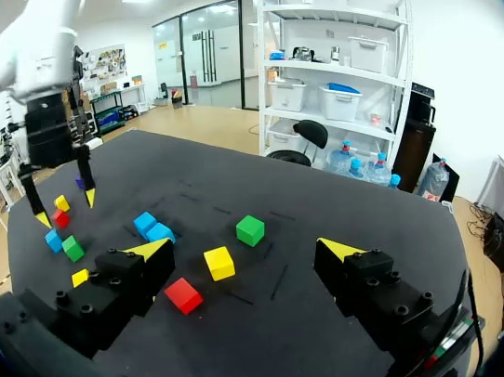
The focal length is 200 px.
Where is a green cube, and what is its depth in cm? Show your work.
Position in the image: (250, 227)
Edge pixels: (244, 241), (256, 218)
Apparent span = √((256 − 244)² + (241 − 218)²) = 26 px
Physical span ≈ 3.8 cm
Distance = focal length × physical span / apparent span = 200 × 3.8 / 26 = 29.2 cm
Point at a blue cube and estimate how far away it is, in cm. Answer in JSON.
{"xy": [145, 221], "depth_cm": 27.4}
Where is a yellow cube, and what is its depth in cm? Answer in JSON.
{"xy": [219, 262], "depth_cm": 22.0}
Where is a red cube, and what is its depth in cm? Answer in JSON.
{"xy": [180, 292], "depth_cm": 18.1}
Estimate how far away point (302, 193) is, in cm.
37.8
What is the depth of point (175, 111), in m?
3.655
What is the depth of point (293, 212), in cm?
33.5
